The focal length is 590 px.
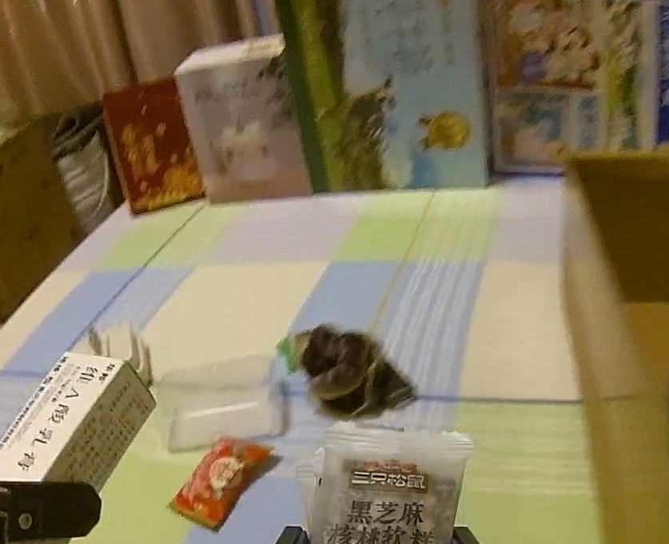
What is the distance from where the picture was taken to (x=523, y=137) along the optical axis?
659 millimetres

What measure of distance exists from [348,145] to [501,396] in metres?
0.380

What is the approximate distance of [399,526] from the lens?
0.420ft

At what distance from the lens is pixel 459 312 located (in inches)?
18.78

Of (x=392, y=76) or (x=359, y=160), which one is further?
(x=359, y=160)

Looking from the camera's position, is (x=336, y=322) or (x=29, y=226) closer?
(x=336, y=322)

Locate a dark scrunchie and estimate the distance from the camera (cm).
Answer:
(344,371), 39.0 cm

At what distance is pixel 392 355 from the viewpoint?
1.463 ft

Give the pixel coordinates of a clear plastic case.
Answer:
(225,404)

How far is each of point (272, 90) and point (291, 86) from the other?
2.3 centimetres

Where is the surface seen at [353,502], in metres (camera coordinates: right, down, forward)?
(0.004, 0.054, 0.134)

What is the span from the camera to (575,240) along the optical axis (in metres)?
0.350

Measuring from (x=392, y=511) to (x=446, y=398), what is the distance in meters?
0.275

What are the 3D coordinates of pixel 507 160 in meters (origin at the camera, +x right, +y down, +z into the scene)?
(0.199, -0.137, 0.679)

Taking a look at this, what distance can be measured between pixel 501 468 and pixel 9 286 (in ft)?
4.066

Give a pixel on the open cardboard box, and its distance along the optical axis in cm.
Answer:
[632,356], 21.1 cm

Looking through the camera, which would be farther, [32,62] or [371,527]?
[32,62]

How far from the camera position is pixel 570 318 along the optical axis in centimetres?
40.3

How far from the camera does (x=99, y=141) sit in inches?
64.86

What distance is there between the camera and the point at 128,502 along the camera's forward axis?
0.364 m

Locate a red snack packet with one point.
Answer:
[217, 479]
